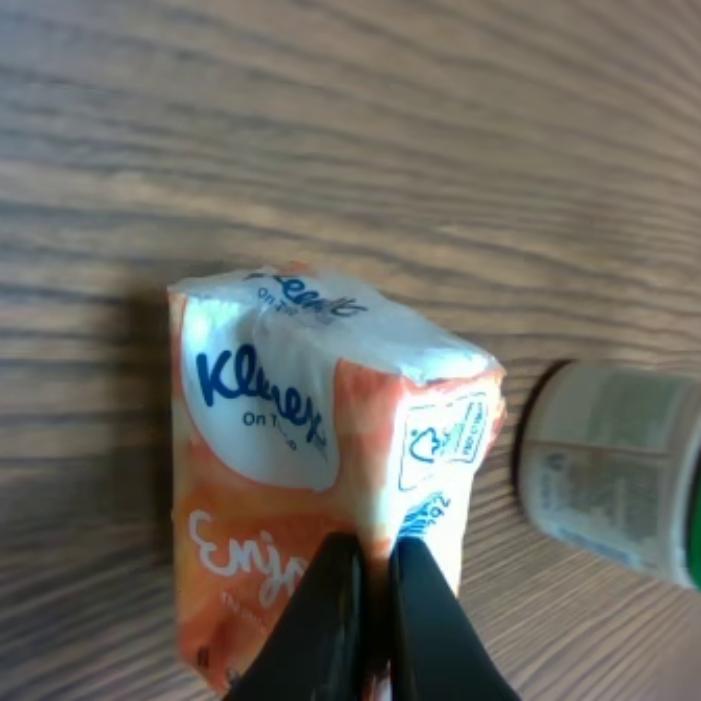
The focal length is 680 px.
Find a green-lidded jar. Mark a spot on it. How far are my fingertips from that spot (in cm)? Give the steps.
Where the fingertips would meet: at (383, 571), depth ≈ 9.5 cm
Green-lidded jar: at (674, 464), depth ≈ 19.9 cm
Ahead = object depth - fingertip depth = 19.9 - 9.5 = 10.4 cm
Right of the fingertips ≈ 8.6 cm
Down from the fingertips ≈ 0.7 cm
Distance = √(ahead² + right² + down²) = √(10.4² + 8.6² + 0.7²) = 13.5 cm
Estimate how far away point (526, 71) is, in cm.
21.3
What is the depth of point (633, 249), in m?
0.286
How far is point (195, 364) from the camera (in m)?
0.108
